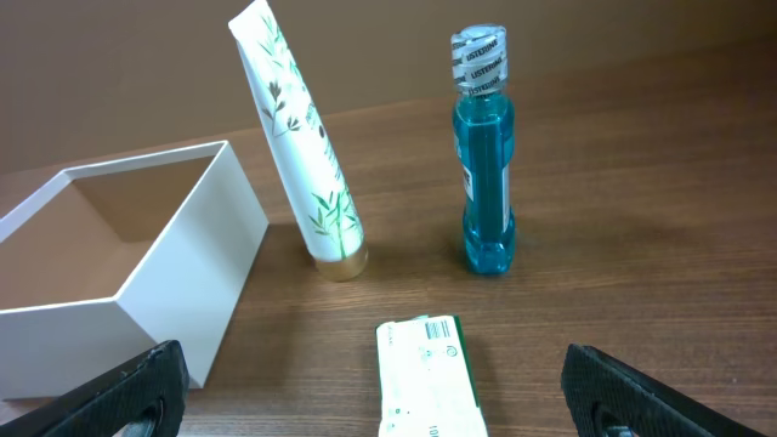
What vertical correction in the tool frame aligns the tool tip with the bottle at (483,113)?
up 2.9 cm
